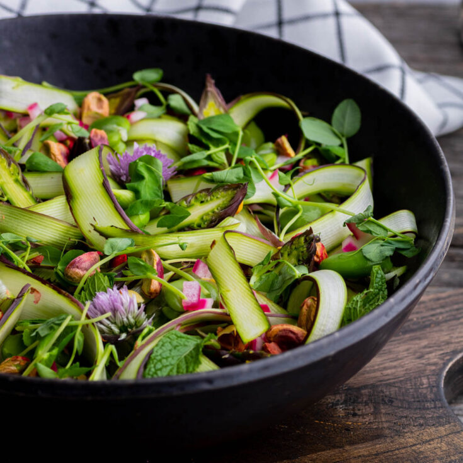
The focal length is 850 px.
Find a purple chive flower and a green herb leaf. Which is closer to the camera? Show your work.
Purple chive flower: at (129, 158), depth ~ 38.5 cm
Green herb leaf: at (175, 354), depth ~ 30.6 cm
Depths: 30.6 < 38.5
Closer: green herb leaf
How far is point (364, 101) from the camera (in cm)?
43.4
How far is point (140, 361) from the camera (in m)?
0.30
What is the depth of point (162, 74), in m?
0.48
